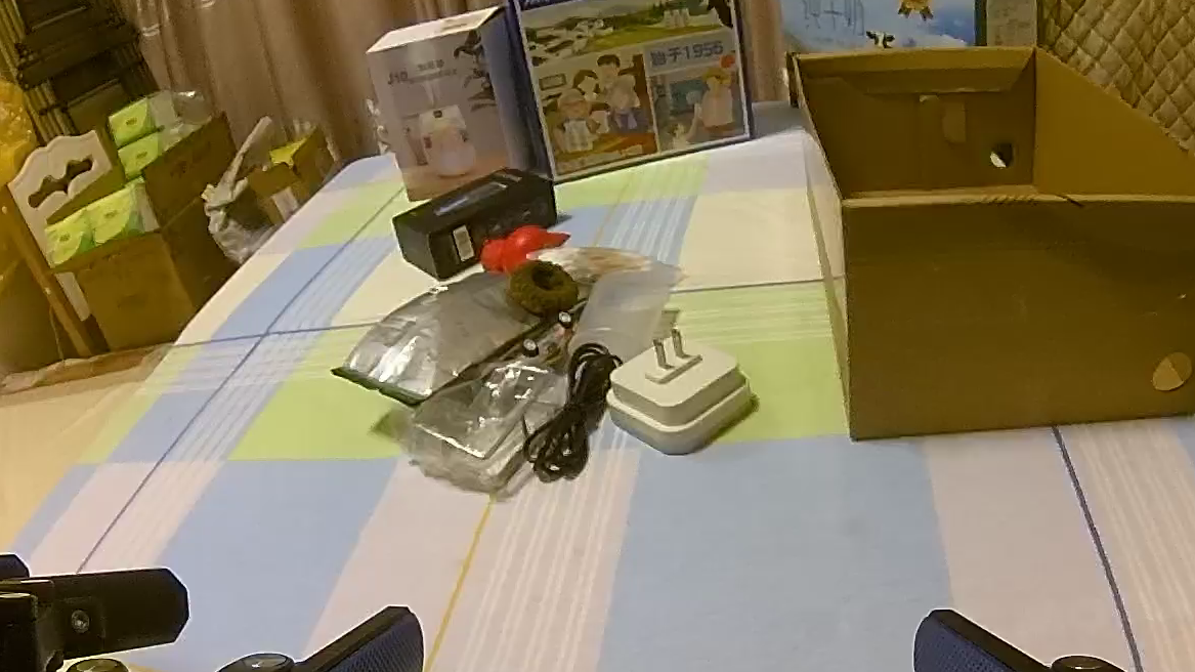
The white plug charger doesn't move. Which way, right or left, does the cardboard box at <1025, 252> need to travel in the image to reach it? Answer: left
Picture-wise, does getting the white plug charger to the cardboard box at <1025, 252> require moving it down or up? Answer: up
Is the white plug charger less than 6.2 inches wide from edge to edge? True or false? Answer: true
